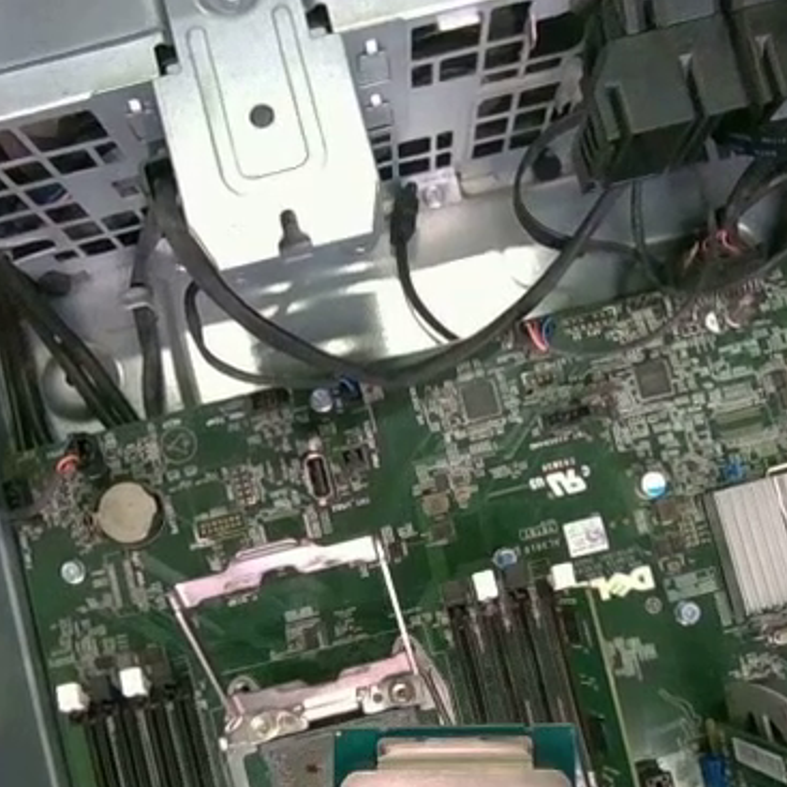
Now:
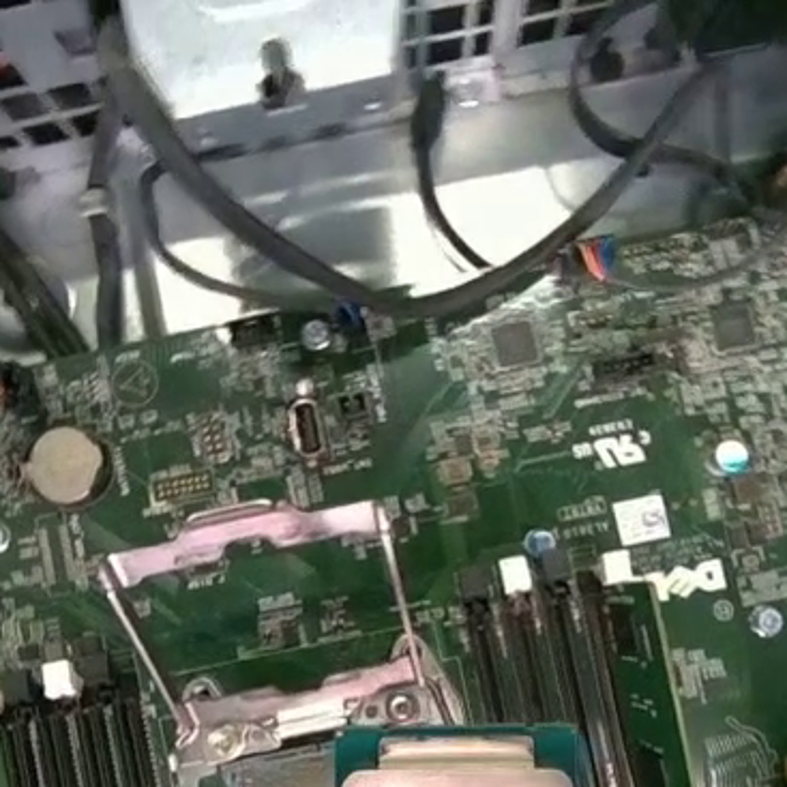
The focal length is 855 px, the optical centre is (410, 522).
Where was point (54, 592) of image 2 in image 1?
[122, 614]
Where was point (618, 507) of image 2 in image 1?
[567, 527]
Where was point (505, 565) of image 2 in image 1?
[477, 577]
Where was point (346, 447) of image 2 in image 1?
[349, 488]
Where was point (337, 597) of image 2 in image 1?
[347, 608]
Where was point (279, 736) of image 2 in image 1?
[306, 719]
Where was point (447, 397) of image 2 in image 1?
[427, 445]
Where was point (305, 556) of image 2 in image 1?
[321, 578]
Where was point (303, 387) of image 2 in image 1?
[313, 443]
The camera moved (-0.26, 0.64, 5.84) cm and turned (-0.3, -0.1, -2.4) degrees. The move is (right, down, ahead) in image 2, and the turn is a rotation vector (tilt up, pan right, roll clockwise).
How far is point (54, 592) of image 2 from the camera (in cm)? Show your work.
Same point in image 1: (122, 614)
Lens distortion: small
Without the rotation = (122, 614) rotated by (0.3, 0.1, 2.4) degrees = (120, 597)
Shift in x = 120 - 54 = 66 px
Pixels from centre = 120 - 410 = -290 px
Depth = (focal length * move right - pixels from centre * move ahead) / shift = (855 * (-0.26) - (-290) * 5.84) / 66 = (-222.3 - (-1693.6)) / 66 = 1471.3 / 66 = 22.3 cm
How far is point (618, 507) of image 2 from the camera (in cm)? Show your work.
Same point in image 1: (567, 527)
Lens distortion: small
Without the rotation = (567, 527) rotated by (0.3, 0.1, 2.4) degrees = (568, 529)
Shift in x = 568 - 618 = -50 px
Pixels from centre = 568 - 410 = 158 px
Depth = (focal length * move right - pixels from centre * move ahead) / shift = (855 * (-0.26) - 158 * 5.84) / (-50) = (-222.3 - 922.72) / (-50) = -1145.02 / (-50) = 22.9 cm
